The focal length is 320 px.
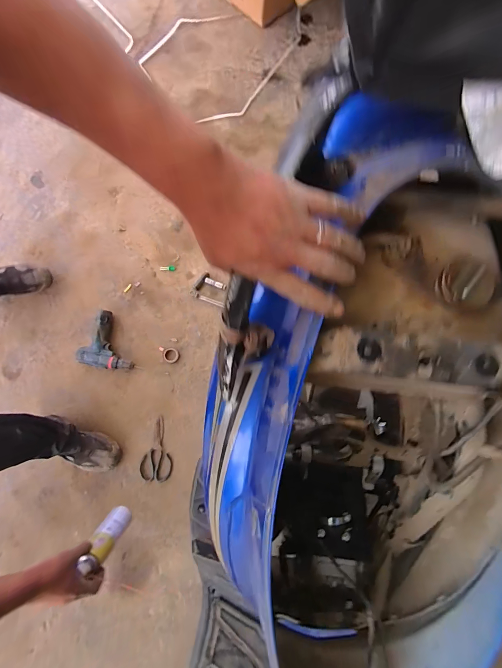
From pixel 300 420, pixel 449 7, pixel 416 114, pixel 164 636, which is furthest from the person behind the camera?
pixel 164 636

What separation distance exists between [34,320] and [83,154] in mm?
644

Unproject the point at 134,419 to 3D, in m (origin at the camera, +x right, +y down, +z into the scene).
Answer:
(-0.391, 0.287, 1.061)

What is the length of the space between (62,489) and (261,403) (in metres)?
0.995

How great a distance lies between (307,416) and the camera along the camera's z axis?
0.709 meters

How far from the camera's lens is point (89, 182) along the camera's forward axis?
1.214 metres

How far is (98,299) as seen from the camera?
1.114 m

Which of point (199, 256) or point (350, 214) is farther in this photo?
point (199, 256)

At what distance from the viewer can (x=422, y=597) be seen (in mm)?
557

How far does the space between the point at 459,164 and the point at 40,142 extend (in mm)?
1437

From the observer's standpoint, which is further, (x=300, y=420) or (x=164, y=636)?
(x=164, y=636)

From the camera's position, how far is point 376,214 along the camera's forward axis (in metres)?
0.353

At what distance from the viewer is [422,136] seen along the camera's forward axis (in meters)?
0.332

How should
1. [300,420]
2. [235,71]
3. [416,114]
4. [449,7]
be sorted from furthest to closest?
[235,71] > [300,420] > [416,114] > [449,7]

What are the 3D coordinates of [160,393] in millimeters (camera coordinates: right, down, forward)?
(-306, 200, 1075)

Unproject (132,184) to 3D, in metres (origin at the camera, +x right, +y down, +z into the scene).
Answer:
(-0.446, -0.563, 1.187)

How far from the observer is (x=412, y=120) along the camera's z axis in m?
0.331

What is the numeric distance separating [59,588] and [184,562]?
1.773 ft

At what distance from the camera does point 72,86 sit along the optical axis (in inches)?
8.48

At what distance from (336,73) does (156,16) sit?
1.683 metres

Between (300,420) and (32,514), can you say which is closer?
(300,420)

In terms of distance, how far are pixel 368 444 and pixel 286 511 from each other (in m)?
0.239

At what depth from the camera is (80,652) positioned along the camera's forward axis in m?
0.961
